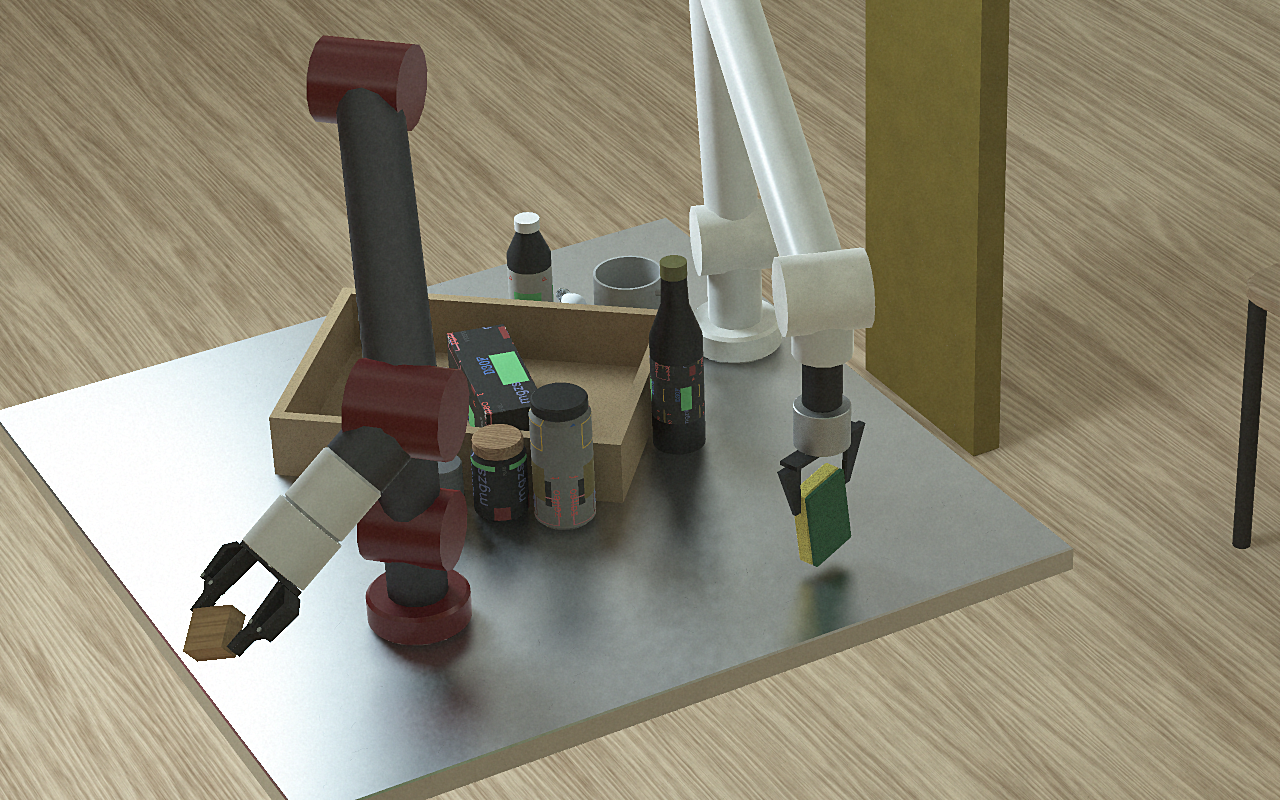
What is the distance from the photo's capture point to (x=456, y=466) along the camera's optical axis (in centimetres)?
364.4

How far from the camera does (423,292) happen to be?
9.978ft

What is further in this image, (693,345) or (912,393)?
(912,393)

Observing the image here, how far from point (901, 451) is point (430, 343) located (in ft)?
2.956

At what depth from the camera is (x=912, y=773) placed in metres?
4.691

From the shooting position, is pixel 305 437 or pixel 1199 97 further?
pixel 1199 97

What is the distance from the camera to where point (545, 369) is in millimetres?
3945

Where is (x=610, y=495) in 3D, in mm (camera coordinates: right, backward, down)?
(-32, -3695, 105)

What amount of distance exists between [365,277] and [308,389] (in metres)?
0.805

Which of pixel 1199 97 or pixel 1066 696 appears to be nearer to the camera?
pixel 1066 696

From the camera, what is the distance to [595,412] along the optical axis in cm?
385.8

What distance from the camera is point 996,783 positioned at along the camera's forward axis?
4665 millimetres

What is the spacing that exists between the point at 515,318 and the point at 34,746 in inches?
50.38

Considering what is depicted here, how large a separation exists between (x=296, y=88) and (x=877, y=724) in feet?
7.834

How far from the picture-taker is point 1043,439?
17.832 ft

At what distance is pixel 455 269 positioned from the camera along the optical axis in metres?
5.996

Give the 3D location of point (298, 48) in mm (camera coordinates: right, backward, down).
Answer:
(-694, -6822, -714)
